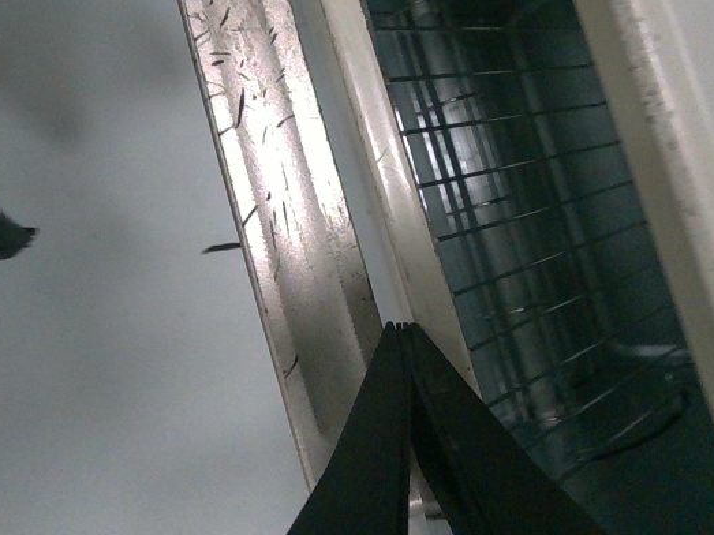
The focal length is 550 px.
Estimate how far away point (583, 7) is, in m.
0.13
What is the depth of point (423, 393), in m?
0.08
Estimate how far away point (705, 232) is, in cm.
11.5
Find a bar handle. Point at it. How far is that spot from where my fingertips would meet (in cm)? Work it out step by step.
Where the fingertips would meet: pixel (379, 336), depth ≈ 10.0 cm
Bar handle: pixel (260, 193), depth ≈ 10.7 cm
Forward = object depth - fingertip depth = 10.7 - 10.0 = 0.7 cm
Right of the fingertips ≈ -2.3 cm
Down from the fingertips ≈ -2.7 cm
Straight-line distance = sqrt(forward^2 + right^2 + down^2) = sqrt(0.7^2 + (-2.3)^2 + (-2.7)^2) = 3.6 cm
